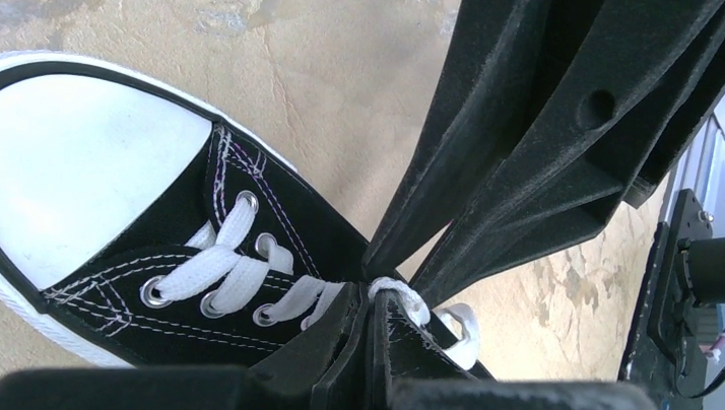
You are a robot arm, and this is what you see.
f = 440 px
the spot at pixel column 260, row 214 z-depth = 16 cm
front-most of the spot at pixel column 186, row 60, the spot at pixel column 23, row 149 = the spot at pixel column 23, row 149
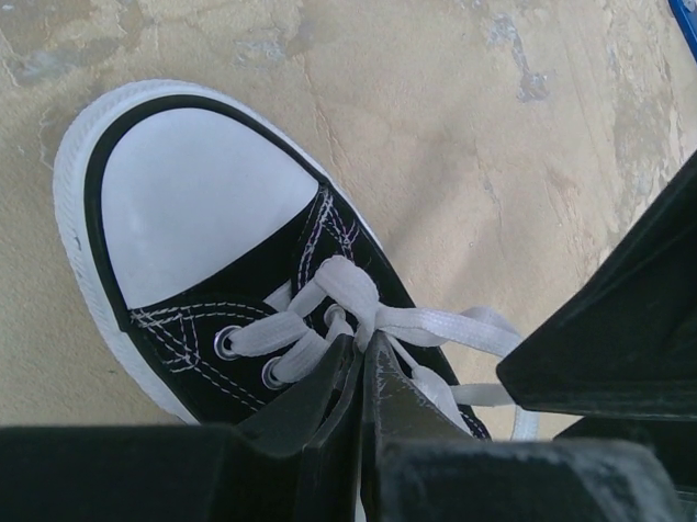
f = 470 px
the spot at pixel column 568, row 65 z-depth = 31 cm
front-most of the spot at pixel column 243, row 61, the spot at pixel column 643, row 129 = the spot at pixel column 243, row 61
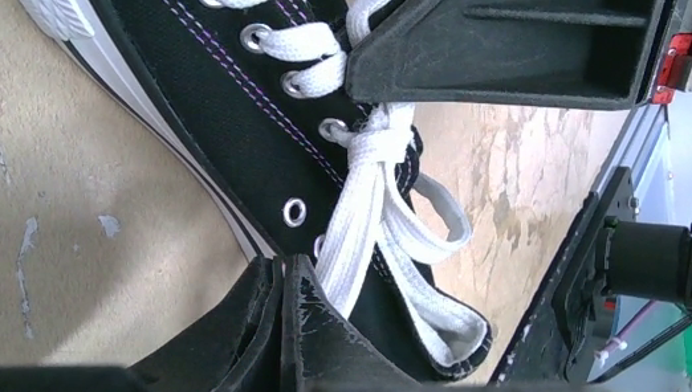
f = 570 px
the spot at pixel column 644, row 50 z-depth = 15 cm
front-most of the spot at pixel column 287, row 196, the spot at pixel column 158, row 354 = the spot at pixel column 158, row 354
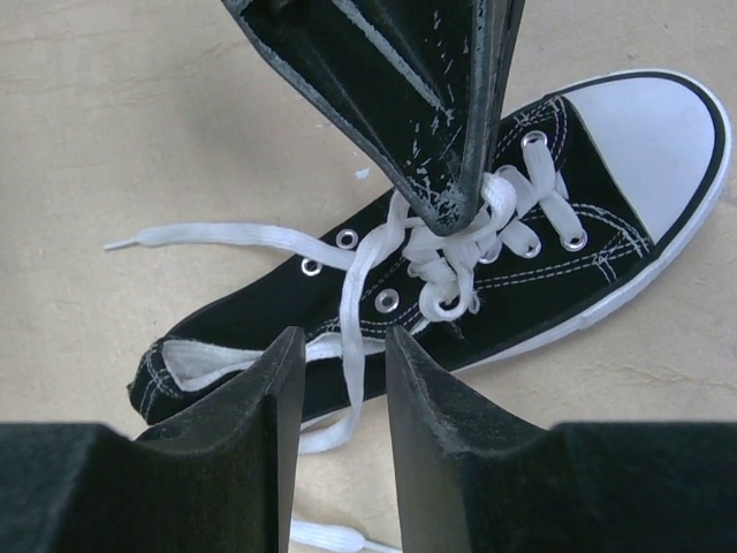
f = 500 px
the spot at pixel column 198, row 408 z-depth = 9 cm
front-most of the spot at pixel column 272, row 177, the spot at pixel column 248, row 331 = the spot at pixel column 248, row 331
